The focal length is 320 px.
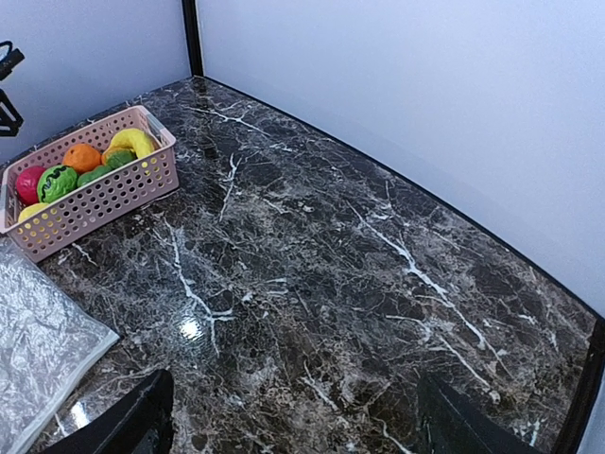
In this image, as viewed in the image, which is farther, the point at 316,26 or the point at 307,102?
the point at 307,102

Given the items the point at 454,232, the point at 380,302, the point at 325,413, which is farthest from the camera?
the point at 454,232

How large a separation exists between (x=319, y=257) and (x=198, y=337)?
17.5 cm

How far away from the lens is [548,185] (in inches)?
13.74

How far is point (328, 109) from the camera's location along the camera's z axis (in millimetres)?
607

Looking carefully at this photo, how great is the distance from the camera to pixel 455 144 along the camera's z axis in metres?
0.442

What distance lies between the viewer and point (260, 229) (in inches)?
17.13

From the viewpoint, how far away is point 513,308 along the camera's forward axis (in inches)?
13.51

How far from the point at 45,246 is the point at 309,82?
0.557 metres

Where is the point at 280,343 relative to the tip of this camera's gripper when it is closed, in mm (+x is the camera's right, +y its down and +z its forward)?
(-14, 69, 230)

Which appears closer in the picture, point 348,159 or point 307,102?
point 348,159

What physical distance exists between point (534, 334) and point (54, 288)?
0.625 m

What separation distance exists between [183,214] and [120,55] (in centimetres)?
61.3

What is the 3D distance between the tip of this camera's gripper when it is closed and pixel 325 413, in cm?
21.9

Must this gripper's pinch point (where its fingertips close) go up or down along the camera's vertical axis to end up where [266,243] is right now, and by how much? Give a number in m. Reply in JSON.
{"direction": "up", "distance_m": 0.031}

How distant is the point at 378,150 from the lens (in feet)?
1.856

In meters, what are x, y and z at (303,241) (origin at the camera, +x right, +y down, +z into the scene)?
(0.013, 0.018, 0.421)

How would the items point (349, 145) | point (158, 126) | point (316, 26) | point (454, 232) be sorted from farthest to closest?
1. point (349, 145)
2. point (316, 26)
3. point (158, 126)
4. point (454, 232)

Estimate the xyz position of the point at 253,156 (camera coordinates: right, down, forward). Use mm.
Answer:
(-70, -124, 556)

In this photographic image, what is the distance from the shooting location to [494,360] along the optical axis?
0.977ft

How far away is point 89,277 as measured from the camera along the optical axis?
0.371m

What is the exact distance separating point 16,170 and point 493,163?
795 mm

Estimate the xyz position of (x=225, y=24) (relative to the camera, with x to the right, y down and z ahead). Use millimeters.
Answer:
(-175, -522, 708)

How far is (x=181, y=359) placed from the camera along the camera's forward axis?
1.004 ft

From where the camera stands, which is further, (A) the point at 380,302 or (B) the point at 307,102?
(B) the point at 307,102

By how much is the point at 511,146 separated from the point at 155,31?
91.1 cm

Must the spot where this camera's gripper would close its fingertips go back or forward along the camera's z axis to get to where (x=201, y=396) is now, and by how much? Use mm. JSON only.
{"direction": "forward", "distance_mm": 186}
